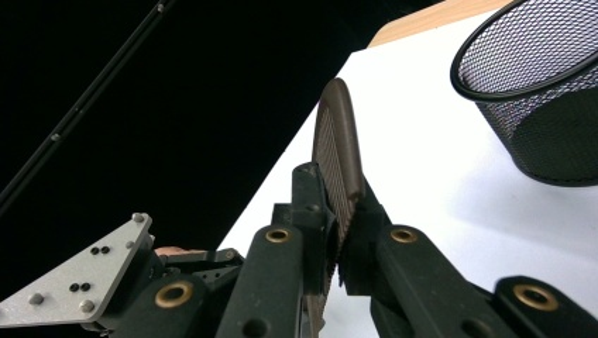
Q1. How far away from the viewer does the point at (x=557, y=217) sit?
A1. 19.8 centimetres

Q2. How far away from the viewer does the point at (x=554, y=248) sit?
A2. 19.0 centimetres

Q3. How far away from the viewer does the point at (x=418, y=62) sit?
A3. 42.0 centimetres

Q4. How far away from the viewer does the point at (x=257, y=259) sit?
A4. 6.4 centimetres

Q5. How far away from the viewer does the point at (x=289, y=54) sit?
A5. 133.7 centimetres

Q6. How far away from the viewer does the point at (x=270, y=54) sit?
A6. 128.8 centimetres

